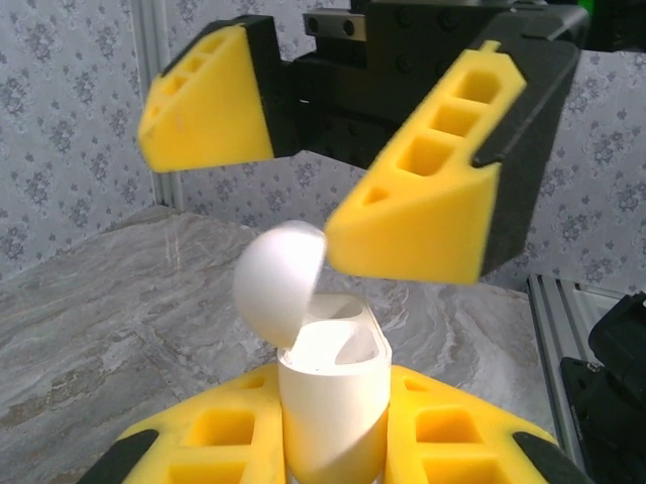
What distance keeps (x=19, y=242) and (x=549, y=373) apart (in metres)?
0.744

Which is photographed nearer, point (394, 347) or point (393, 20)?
point (393, 20)

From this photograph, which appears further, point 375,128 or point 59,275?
point 59,275

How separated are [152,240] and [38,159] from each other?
0.198 metres

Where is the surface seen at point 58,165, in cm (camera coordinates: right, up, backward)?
(-41.8, 11.9, -60.6)

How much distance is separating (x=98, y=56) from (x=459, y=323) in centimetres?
69.5

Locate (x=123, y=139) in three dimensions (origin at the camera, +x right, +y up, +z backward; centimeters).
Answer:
(-37.4, 18.9, -72.1)

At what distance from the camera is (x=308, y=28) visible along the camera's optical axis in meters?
0.170

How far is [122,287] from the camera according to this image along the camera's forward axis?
0.550m

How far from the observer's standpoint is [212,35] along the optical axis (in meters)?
0.160

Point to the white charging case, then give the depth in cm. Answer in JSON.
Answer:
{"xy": [333, 403], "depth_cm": 6.4}

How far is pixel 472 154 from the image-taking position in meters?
0.084

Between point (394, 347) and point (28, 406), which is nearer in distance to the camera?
point (28, 406)

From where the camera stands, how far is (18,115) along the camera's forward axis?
536 mm

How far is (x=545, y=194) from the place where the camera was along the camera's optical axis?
62.1 cm

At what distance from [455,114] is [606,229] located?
2.168ft

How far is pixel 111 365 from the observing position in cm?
42.9

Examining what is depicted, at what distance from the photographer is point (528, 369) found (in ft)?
1.569
